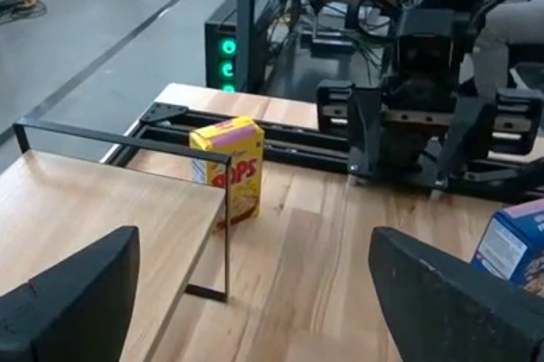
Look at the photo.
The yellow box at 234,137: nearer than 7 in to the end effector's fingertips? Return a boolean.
false
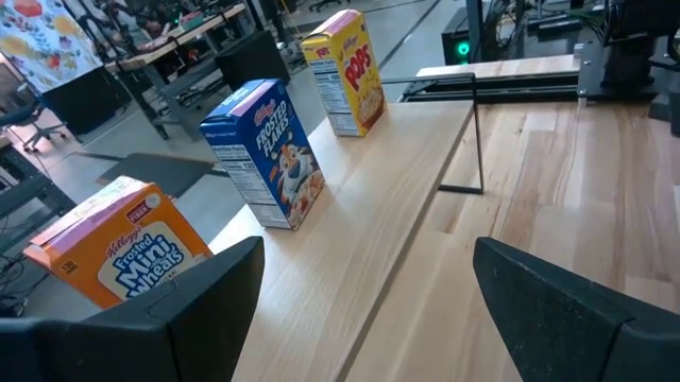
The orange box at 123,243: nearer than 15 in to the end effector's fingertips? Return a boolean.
true
